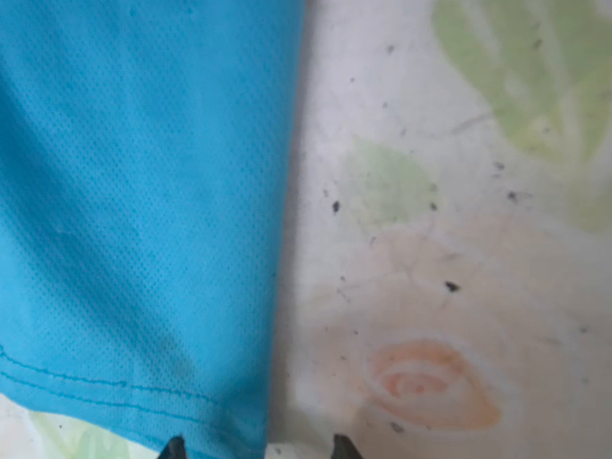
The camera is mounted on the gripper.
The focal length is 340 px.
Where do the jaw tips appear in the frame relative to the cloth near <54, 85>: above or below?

Below.

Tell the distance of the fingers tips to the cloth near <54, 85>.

112mm.

